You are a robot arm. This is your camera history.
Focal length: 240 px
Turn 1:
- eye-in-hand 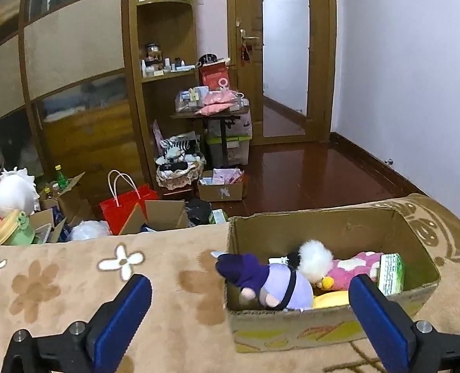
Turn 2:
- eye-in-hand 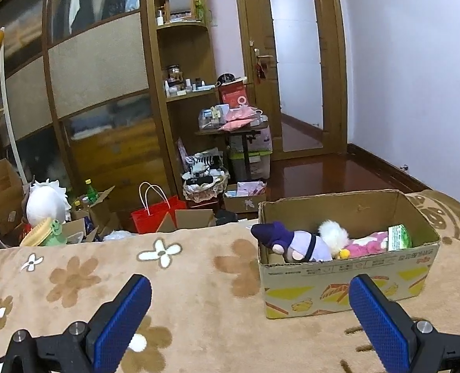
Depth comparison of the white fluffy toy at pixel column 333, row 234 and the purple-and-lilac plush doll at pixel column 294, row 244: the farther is the white fluffy toy.
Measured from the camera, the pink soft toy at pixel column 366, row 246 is 319 mm away.
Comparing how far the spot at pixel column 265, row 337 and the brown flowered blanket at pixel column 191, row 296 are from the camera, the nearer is the spot at pixel column 265, row 337.
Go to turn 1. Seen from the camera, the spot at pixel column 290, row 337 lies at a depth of 215 mm.
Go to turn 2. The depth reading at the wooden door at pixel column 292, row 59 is 1796 mm.
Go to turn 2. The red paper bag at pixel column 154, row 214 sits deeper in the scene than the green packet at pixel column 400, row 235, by 660 mm.
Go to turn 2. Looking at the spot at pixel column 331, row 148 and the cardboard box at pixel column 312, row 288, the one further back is the spot at pixel column 331, row 148.
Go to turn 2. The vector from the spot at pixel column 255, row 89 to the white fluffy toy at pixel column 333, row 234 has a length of 1713 mm.
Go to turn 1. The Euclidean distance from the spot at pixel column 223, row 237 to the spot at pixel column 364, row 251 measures 250 mm.
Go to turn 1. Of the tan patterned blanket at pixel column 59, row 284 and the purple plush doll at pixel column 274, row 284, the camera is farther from the tan patterned blanket.
